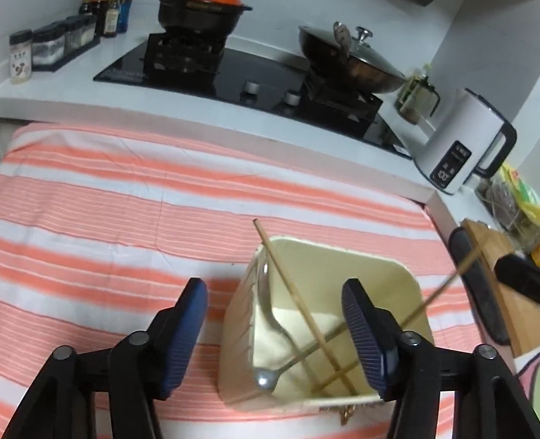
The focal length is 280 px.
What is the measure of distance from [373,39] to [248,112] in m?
0.693

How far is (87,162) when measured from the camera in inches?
13.71

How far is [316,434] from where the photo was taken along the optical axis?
221 millimetres

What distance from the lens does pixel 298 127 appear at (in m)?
0.522

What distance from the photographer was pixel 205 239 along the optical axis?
0.344 meters

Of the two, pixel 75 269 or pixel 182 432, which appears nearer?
pixel 182 432

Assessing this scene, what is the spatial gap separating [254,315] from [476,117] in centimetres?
60.9

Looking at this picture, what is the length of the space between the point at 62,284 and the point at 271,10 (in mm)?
944

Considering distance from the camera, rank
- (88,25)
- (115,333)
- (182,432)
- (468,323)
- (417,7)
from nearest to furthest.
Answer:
1. (182,432)
2. (115,333)
3. (468,323)
4. (88,25)
5. (417,7)

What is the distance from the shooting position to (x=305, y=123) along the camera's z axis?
1.778ft

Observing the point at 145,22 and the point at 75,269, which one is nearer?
the point at 75,269

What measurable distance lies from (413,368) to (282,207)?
14.55 inches

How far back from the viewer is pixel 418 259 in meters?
0.457

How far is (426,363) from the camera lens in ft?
0.207

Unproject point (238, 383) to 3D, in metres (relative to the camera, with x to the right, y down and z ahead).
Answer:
(-0.023, 0.116, 0.171)

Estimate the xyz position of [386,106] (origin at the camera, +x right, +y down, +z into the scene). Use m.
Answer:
(0.439, -0.427, 0.920)

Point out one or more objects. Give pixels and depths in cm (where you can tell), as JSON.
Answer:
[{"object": "metal spoon", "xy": [269, 375]}, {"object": "cream rectangular container", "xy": [391, 275], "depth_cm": 25.2}, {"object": "orange-lidded pot", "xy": [204, 6], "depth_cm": 45.4}]

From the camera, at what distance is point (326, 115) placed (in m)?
0.603
